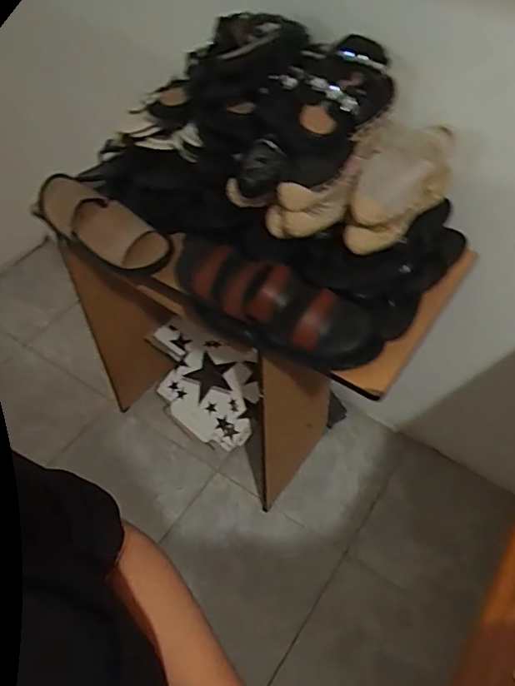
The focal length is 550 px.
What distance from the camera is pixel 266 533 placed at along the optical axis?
4.821ft

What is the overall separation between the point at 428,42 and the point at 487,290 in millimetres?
540

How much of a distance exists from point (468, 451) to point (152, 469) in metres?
0.945

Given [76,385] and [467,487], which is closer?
[467,487]

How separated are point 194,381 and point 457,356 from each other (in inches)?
25.90

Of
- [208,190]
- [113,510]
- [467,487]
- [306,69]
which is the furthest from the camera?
[467,487]

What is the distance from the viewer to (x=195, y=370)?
1.471 m

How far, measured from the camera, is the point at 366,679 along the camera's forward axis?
4.015 feet

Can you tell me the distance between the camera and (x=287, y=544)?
4.747ft

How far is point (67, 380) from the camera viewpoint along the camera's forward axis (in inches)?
74.54

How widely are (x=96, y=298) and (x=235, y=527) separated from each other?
0.741 m

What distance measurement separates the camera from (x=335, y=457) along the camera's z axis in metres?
1.617

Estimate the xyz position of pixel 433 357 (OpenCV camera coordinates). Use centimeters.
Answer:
(40.7, 3.4, 127.2)

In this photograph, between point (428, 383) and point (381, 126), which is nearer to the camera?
point (381, 126)

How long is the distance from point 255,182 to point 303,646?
3.455 ft

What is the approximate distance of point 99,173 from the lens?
114.0 centimetres

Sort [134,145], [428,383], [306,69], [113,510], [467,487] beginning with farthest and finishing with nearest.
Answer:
[467,487] > [428,383] > [134,145] > [306,69] > [113,510]

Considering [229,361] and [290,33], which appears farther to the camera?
[229,361]

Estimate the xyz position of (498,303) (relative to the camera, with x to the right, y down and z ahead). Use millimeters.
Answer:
(488, -80, 1115)

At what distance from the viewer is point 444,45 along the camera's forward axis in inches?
46.36

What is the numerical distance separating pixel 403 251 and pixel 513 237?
271 millimetres

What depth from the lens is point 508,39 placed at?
1.194 metres

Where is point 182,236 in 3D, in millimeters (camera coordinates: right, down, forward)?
(-148, -209, 1084)
